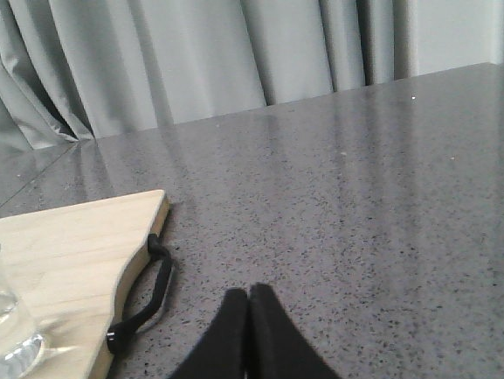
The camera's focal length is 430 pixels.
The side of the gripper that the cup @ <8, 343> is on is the left.
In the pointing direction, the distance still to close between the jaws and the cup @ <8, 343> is 0.074 meters.
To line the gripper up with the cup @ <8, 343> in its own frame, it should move 0.118 meters left and 0.066 meters down.
